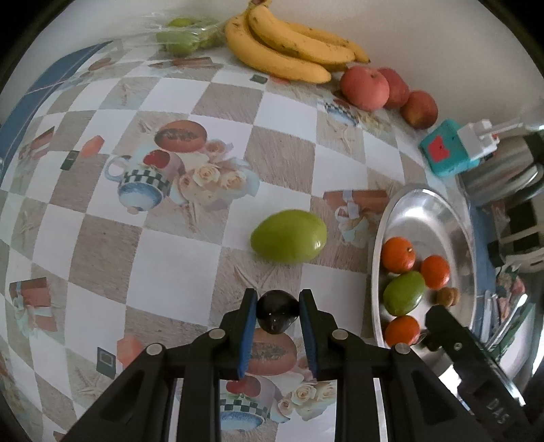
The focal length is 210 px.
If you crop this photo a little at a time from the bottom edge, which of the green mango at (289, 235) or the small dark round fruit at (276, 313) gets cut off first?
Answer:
the small dark round fruit
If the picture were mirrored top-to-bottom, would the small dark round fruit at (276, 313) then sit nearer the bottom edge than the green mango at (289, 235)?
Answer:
no
